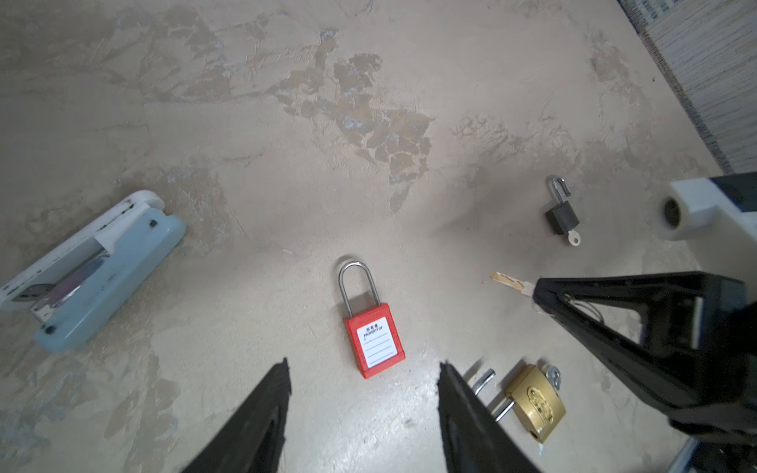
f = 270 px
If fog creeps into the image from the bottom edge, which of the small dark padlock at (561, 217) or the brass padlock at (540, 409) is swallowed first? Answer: The brass padlock
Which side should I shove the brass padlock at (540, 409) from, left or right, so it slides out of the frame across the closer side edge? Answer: Left
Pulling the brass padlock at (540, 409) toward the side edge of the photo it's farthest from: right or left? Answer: Left
